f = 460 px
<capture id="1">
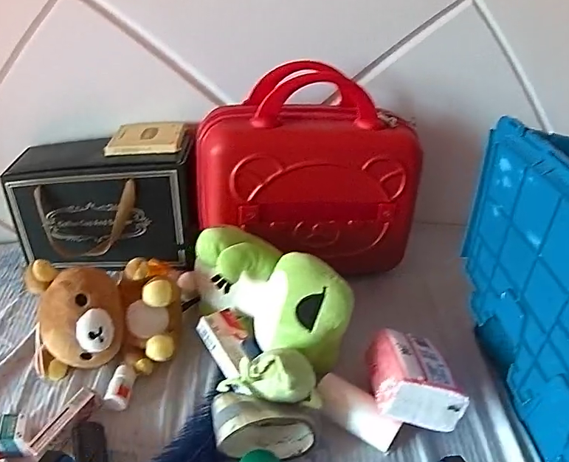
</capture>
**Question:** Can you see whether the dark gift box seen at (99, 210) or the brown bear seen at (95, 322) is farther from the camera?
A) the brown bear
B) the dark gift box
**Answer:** B

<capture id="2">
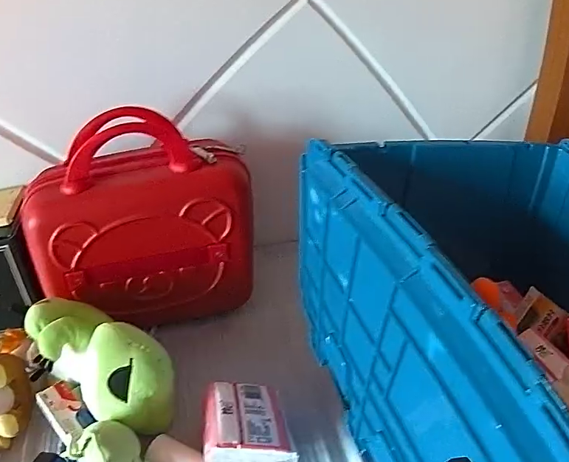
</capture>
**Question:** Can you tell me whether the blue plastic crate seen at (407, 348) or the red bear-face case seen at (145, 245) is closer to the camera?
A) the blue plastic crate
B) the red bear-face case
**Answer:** A

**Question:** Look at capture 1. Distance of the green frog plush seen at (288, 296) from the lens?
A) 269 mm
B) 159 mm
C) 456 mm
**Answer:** C

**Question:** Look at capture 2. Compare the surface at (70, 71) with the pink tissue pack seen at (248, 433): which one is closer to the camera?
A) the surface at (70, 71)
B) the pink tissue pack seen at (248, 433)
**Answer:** B

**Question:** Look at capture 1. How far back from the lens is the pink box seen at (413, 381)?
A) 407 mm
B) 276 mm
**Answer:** A

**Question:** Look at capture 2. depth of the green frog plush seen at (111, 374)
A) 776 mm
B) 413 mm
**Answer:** B

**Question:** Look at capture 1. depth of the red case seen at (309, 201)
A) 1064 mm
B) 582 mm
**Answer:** B

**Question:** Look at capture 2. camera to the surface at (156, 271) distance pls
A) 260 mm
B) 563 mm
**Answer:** B

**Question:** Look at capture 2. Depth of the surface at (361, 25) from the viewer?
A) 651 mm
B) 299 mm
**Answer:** A

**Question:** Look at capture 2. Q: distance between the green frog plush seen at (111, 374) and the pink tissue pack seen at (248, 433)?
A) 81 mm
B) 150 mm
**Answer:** B

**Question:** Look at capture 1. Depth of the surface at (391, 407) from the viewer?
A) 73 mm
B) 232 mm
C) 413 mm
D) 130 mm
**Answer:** C

